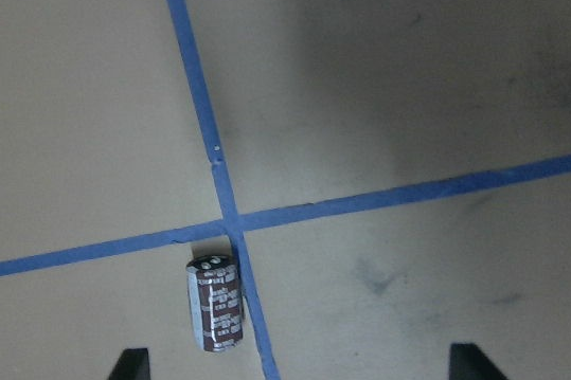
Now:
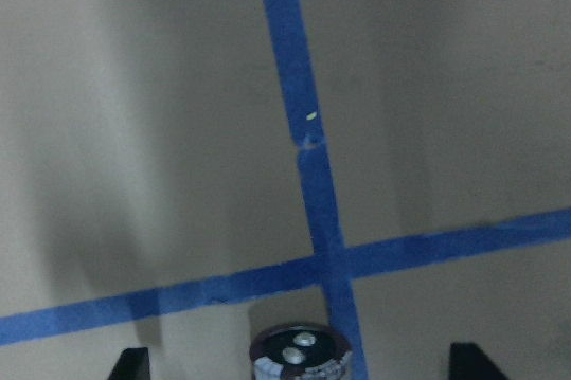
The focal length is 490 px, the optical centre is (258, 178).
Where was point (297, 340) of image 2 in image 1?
[211, 260]
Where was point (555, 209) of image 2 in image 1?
[348, 194]
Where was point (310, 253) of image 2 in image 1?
[221, 217]
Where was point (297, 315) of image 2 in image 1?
[216, 251]
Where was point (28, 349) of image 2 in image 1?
[80, 267]
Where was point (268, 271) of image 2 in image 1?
[200, 227]
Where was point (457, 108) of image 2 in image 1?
[290, 142]
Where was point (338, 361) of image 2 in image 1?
[224, 267]
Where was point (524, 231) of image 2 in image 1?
[332, 206]
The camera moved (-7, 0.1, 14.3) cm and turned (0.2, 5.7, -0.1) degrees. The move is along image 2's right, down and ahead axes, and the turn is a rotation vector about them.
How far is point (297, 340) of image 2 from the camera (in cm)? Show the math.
Match in image 1: (211, 260)
Lens distortion: small
Without the rotation = (211, 260) rotated by (-0.2, -5.7, 0.1) degrees = (161, 263)
Disparity in x = 161 - 297 = -136 px
Pixels from centre = 161 - 258 = -97 px
Depth = (focal length · move right - pixels from centre · move ahead) / disparity = (490 · (-7) - (-97) · 14.3) / (-136) = (-3430 - (-1387.1)) / (-136) = -2042.9 / (-136) = 15.0 cm
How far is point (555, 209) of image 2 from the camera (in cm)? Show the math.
Match in image 1: (348, 194)
Lens distortion: small
Without the rotation = (348, 194) rotated by (-0.2, -5.7, 0.1) degrees = (298, 196)
Disparity in x = 298 - 555 = -257 px
Pixels from centre = 298 - 258 = 40 px
Depth = (focal length · move right - pixels from centre · move ahead) / disparity = (490 · (-7) - 40 · 14.3) / (-257) = (-3430 - 572) / (-257) = -4002 / (-257) = 15.6 cm
